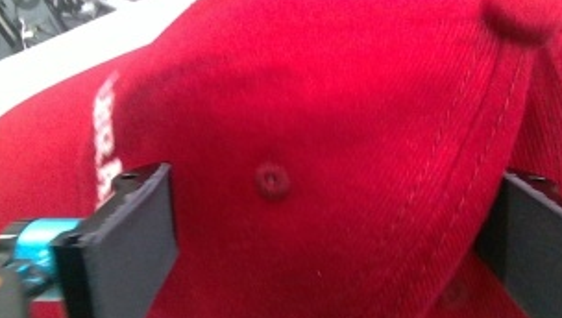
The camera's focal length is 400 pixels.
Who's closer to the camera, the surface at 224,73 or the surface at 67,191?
the surface at 224,73
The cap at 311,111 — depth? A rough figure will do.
0.09m
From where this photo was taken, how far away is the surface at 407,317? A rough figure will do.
0.09m
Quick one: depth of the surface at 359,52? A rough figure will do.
0.10m
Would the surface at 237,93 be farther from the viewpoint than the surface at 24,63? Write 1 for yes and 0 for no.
0
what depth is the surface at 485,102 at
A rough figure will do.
0.09m
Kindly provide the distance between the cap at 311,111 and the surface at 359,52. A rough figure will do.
0.02m
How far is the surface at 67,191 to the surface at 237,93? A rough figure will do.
0.08m
